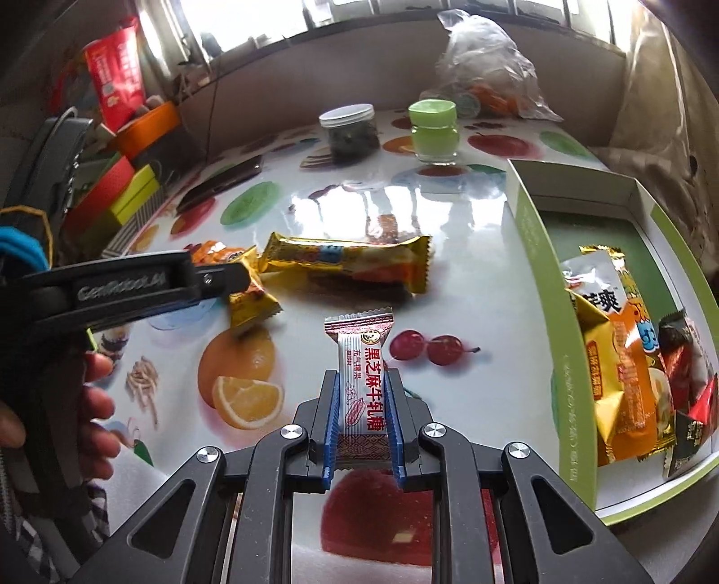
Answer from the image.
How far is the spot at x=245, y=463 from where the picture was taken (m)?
0.068 m
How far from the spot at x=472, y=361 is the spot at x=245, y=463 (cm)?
11.5 cm
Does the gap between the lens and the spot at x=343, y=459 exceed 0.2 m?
No
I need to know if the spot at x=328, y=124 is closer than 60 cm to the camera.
Yes
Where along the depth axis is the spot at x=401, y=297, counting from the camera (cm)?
16.9 cm
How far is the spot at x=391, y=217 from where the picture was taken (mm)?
220 mm
